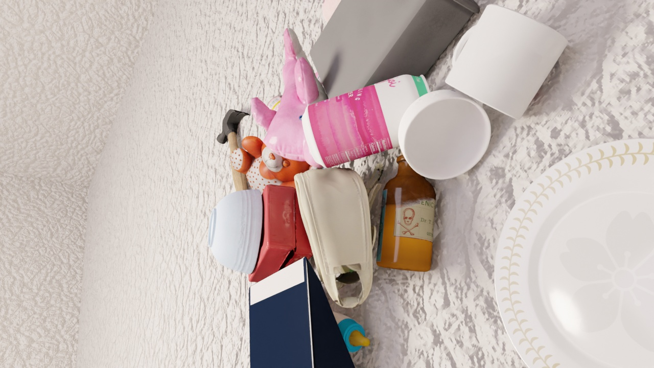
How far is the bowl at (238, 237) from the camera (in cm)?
80.9
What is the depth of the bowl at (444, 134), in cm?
55.6
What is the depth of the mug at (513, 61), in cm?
51.7
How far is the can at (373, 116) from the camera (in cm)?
62.3
